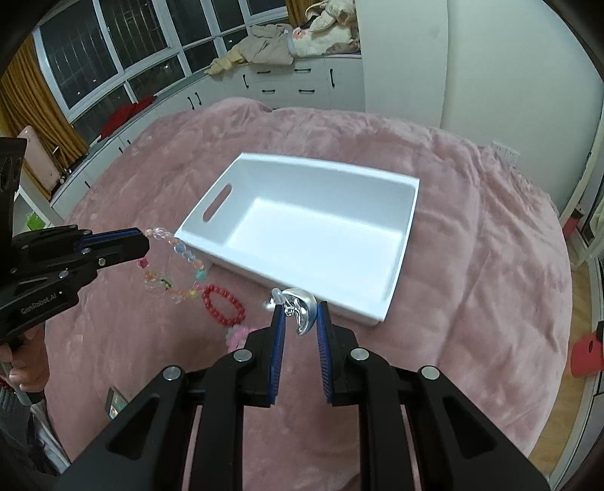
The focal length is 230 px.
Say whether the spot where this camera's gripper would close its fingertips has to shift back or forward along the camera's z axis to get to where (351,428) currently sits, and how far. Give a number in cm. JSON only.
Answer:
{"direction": "forward", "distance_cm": 6.5}

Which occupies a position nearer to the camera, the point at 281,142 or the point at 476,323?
the point at 476,323

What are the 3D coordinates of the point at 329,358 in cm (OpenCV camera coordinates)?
(1.0, 3.9, 7.7)

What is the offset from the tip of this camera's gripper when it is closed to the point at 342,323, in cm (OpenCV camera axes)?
(4.9, 5.3, 14.8)

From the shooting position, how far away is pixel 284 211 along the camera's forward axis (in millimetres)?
402

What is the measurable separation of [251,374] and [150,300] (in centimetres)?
36.9

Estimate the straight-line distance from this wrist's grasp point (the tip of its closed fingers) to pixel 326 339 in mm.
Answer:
42

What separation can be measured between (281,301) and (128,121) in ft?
6.458

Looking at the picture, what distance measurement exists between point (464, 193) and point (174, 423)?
449 mm

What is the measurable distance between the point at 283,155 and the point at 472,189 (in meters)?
0.390

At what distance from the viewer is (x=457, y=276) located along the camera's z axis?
264 mm

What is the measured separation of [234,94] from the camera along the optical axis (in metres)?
1.649

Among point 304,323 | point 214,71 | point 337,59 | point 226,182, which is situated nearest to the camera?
point 304,323

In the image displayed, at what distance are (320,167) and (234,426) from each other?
30.3 centimetres

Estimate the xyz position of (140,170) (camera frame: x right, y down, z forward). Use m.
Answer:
(-0.468, -0.234, 0.522)

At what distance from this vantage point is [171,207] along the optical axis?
17.34 inches

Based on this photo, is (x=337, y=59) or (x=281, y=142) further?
(x=337, y=59)

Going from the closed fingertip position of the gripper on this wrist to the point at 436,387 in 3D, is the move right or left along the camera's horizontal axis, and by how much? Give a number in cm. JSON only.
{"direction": "right", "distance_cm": 4.0}

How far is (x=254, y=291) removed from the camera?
32.8cm

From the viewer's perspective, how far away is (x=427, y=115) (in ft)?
2.615

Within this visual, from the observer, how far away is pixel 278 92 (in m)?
1.462

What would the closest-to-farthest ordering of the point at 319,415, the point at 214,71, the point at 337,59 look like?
the point at 319,415, the point at 337,59, the point at 214,71

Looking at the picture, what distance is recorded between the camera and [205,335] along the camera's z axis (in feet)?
0.981

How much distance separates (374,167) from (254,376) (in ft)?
1.304

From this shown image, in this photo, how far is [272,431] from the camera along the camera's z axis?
0.684ft

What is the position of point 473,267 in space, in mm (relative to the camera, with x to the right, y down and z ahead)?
(243, 23, 263)

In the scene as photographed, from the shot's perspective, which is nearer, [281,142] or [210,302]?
[210,302]
